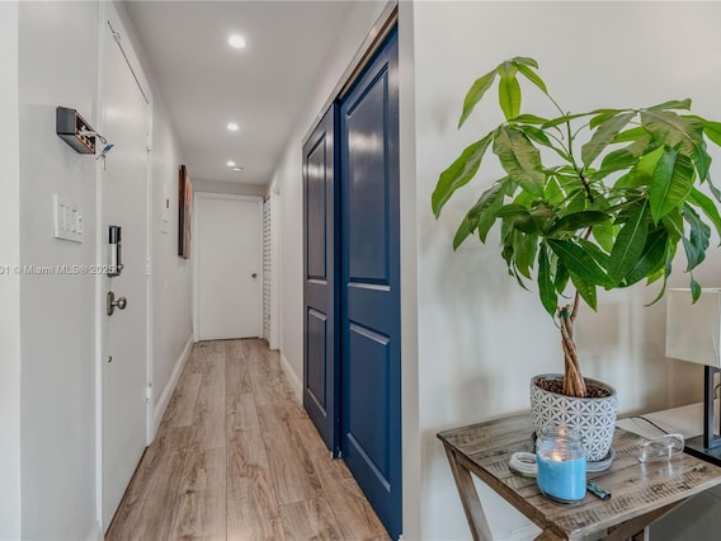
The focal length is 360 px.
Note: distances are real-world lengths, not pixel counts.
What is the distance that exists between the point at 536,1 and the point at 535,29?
109 millimetres

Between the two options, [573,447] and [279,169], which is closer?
[573,447]

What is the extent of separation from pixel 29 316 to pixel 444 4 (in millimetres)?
1541

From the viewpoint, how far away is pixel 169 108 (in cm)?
292

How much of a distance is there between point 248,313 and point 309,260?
3.29 m

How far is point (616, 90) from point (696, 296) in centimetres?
99

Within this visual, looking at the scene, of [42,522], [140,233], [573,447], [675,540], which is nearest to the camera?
[573,447]

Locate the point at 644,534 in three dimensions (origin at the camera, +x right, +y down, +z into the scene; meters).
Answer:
(0.82, 0.76, 1.04)

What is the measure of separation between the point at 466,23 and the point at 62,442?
1903mm

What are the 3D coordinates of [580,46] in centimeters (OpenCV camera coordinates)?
(87, -88, 141)

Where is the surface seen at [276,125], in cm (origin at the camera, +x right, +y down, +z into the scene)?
(-77, -133, 325)

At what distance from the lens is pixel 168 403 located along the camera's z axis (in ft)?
9.10

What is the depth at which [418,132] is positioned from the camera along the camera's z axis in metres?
1.18

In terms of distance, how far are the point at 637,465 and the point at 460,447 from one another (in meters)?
0.45

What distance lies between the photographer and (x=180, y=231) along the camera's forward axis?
3.54 metres

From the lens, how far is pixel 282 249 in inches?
144

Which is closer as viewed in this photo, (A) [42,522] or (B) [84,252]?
(A) [42,522]

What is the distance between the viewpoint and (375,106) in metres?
1.53

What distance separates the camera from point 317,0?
1.77 m

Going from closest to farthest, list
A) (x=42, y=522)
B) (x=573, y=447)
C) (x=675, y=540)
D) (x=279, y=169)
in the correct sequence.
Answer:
(x=573, y=447), (x=42, y=522), (x=675, y=540), (x=279, y=169)

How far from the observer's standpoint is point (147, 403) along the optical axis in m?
2.14

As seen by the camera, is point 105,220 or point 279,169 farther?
point 279,169

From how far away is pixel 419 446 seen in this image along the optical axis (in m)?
1.19
